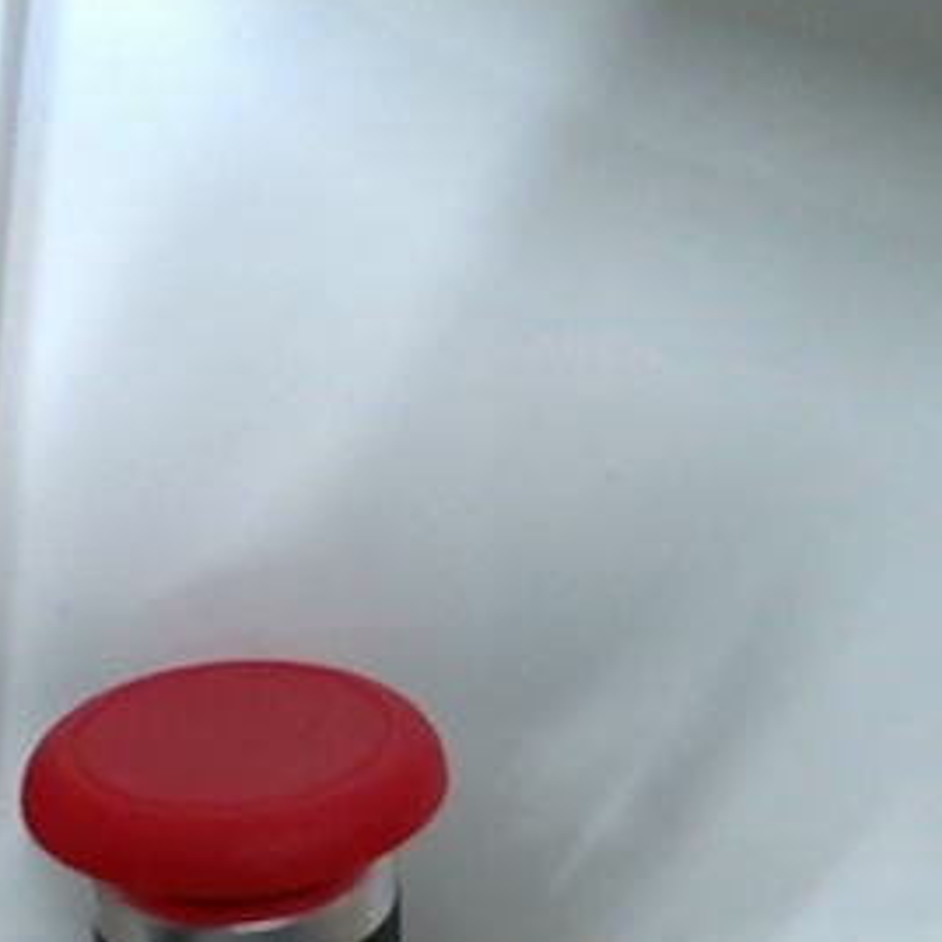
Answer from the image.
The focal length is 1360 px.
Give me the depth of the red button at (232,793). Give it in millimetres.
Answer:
124 millimetres.
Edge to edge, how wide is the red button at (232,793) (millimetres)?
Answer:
40 millimetres.
